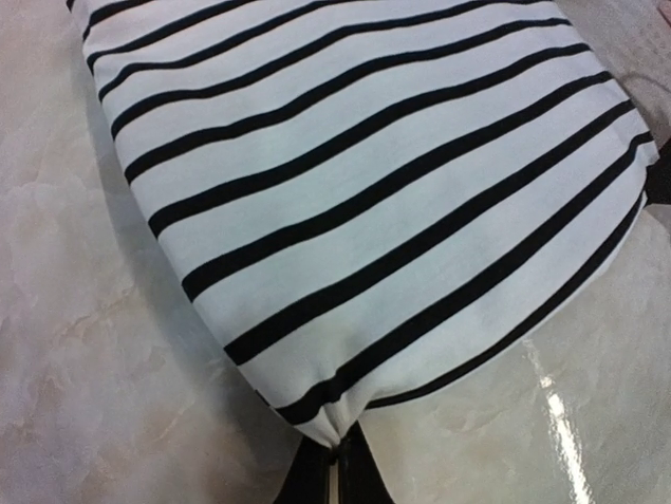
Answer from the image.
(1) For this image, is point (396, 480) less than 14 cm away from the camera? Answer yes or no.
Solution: yes
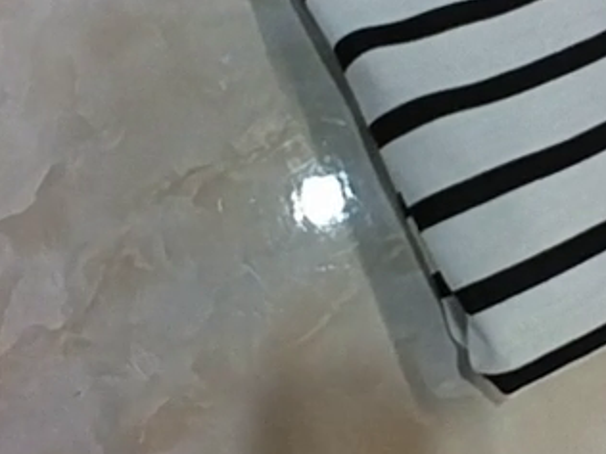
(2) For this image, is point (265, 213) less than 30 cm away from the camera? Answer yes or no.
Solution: yes
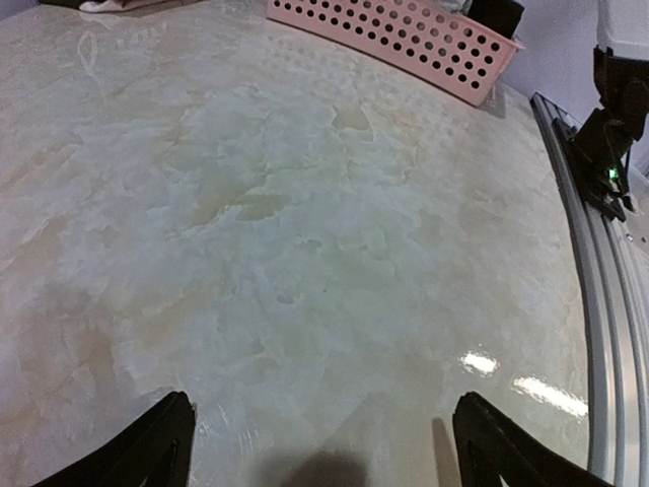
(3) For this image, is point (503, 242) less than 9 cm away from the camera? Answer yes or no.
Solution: no
